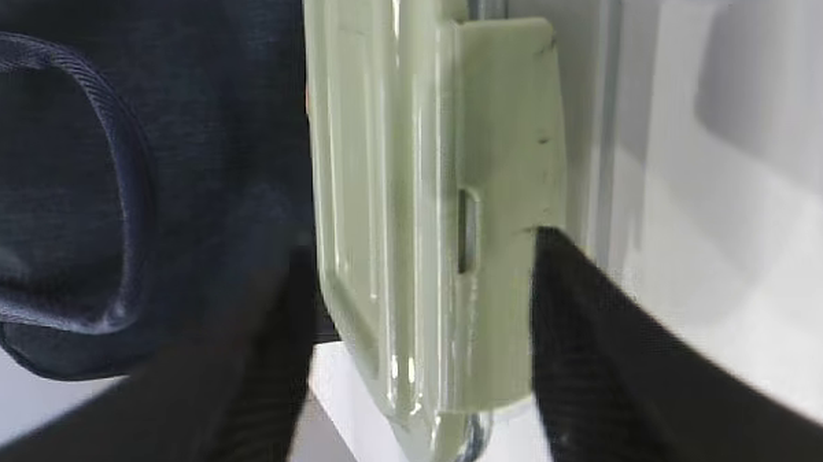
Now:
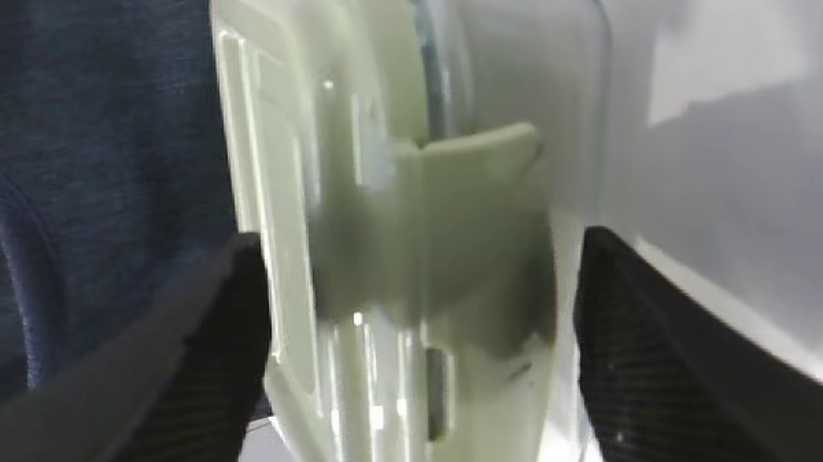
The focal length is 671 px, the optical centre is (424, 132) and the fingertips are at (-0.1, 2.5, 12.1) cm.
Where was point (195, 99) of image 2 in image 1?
[272, 54]
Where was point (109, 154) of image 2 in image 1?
[197, 94]
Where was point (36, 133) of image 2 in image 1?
[138, 73]
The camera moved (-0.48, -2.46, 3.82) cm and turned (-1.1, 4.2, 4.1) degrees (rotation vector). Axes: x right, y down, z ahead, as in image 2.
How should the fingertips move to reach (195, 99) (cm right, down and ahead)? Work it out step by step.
Same point in image 1: (272, 54)
Lens distortion: small
Without the rotation = (272, 54) rotated by (1.1, -4.2, -4.1) degrees = (213, 52)
Parallax in y = 52 - 99 = -47 px
Pixels from centre = 52 - 132 = -80 px
Depth = (focal length * move down - pixels from centre * move ahead) / parallax = (671 * (-2.46) - (-80) * 3.82) / (-47) = (-1650.66 - (-305.6)) / (-47) = -1345.06 / (-47) = 28.6 cm
Right of the camera = (x - centre x) * depth / focal length = (195 - 424) * 28.6 / 671 = -9.8 cm
Down from the camera = (y - centre y) * depth / focal length = (99 - 132) * 28.6 / 671 = -1.4 cm
Offset = (right, down, depth) - fingertips = (-9.8, -1.4, 28.6) - (-0.1, 2.5, 12.1) = (-9.7, -3.9, 16.5) cm
Is that point where the fingertips would close? no
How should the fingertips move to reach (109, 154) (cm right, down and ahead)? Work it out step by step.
Same point in image 1: (197, 94)
Lens distortion: small
Without the rotation = (197, 94) rotated by (1.1, -4.2, -4.1) degrees = (138, 98)
Parallax in y = 98 - 154 = -56 px
Pixels from centre = 98 - 132 = -34 px
Depth = (focal length * move down - pixels from centre * move ahead) / parallax = (671 * (-2.46) - (-34) * 3.82) / (-56) = (-1650.66 - (-129.88)) / (-56) = -1520.78 / (-56) = 27.2 cm
Right of the camera = (x - centre x) * depth / focal length = (109 - 424) * 27.2 / 671 = -12.8 cm
Down from the camera = (y - centre y) * depth / focal length = (154 - 132) * 27.2 / 671 = 0.9 cm
Offset = (right, down, depth) - fingertips = (-12.8, 0.9, 27.2) - (-0.1, 2.5, 12.1) = (-12.7, -1.6, 15.1) cm
Is that point where the fingertips would close? no
